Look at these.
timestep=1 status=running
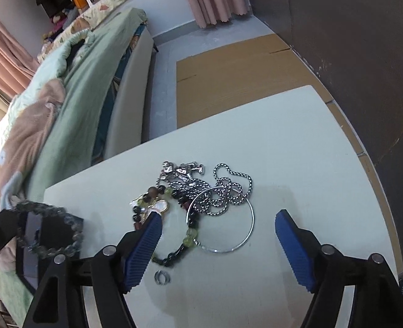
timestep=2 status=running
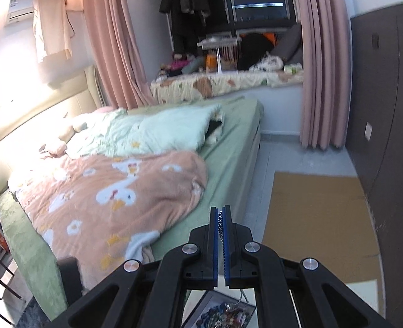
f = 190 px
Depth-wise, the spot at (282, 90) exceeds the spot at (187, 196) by 79.5 cm.
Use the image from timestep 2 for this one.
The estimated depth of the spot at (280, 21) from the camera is 170.7 cm.
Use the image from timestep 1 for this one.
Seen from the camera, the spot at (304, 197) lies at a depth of 12.4 cm.
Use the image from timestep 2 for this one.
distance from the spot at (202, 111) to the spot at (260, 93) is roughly 78.5 cm
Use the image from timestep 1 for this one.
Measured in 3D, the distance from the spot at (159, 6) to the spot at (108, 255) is 164.3 cm.
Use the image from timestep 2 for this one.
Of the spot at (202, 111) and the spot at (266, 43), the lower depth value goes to the spot at (202, 111).
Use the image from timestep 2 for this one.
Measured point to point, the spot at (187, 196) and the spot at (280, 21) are 239.1 cm apart.
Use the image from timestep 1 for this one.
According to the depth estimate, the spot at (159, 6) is 107.0 cm from the camera.
